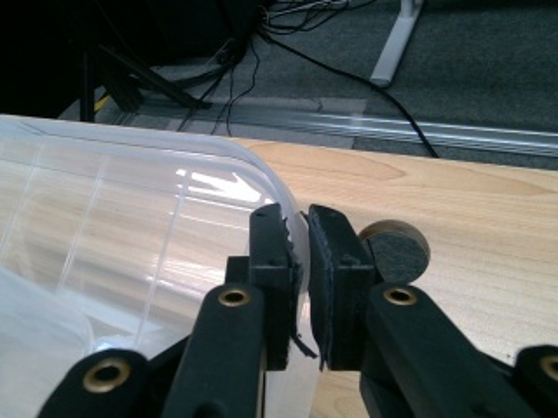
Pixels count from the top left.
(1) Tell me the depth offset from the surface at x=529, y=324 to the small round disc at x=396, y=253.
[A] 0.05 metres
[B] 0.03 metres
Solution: [A]
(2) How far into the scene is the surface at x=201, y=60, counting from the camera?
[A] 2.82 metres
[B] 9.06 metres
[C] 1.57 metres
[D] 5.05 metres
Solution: [C]
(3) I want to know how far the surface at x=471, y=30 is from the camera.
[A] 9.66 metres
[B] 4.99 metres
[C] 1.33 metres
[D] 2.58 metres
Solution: [C]
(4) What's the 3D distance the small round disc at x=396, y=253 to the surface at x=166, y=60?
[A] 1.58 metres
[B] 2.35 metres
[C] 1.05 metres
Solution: [A]
